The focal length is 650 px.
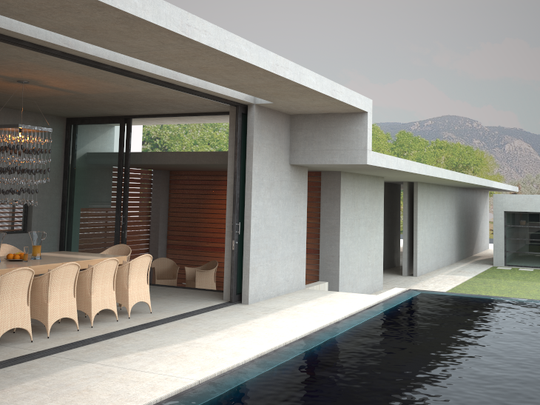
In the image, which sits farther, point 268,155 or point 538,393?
point 268,155

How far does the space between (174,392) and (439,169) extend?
12168mm

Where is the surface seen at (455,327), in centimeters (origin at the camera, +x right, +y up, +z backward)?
(258, -173, -925)

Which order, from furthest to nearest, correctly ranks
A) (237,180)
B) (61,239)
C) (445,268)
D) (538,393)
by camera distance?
(445,268) > (61,239) > (237,180) > (538,393)

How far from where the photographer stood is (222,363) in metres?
7.03

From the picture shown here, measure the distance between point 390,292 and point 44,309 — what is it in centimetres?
673

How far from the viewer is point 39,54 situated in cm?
731

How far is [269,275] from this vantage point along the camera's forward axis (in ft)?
37.5

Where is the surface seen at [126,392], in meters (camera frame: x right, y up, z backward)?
(-1.26, -1.65, -5.96)

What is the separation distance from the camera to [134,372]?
6.62 metres

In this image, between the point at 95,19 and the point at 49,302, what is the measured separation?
3717 millimetres

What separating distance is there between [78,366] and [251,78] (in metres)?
3.99

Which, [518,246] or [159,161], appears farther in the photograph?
[518,246]

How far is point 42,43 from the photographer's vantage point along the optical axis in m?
6.75

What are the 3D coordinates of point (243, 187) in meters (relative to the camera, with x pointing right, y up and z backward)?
(-0.45, 0.25, -10.95)

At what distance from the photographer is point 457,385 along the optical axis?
21.0 feet

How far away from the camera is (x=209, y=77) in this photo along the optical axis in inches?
332

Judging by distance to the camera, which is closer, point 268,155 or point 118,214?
point 268,155

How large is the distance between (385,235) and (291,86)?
569 inches

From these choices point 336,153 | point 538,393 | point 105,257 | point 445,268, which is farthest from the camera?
point 445,268

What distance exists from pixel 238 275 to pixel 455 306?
3.65m

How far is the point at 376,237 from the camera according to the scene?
16883mm

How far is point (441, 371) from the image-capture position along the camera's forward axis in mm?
6908
